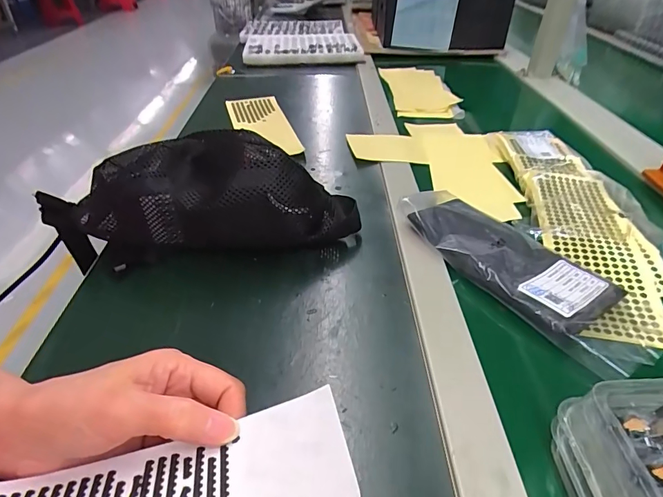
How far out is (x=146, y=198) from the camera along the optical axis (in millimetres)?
388

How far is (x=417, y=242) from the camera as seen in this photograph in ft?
1.406

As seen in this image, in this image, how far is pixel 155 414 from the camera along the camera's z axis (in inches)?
7.99

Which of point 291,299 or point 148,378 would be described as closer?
point 148,378

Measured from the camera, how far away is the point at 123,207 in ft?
1.284

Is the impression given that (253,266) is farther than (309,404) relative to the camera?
Yes

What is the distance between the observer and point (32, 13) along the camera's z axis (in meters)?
0.426

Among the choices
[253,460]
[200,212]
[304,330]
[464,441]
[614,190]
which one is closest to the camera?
[253,460]

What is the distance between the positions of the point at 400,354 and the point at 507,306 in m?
0.118

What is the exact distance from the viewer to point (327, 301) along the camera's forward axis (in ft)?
1.190

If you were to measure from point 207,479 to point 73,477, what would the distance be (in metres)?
0.070

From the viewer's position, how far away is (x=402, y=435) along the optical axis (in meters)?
0.271

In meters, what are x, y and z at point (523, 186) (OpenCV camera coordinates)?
(0.237, -0.076, 0.511)

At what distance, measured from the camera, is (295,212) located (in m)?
0.380

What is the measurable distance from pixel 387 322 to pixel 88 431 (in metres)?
0.221

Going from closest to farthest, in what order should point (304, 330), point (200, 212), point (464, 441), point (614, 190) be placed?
point (464, 441), point (304, 330), point (200, 212), point (614, 190)

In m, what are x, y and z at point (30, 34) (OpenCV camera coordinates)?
(-0.322, -0.228, 0.441)

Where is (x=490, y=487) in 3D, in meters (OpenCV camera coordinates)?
(0.094, 0.142, 0.245)

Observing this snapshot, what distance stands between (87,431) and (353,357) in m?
0.180

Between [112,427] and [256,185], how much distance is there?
0.817 ft

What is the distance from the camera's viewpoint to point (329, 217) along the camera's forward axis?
1.326 feet

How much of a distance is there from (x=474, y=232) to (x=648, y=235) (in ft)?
0.539

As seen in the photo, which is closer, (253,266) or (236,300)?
(236,300)
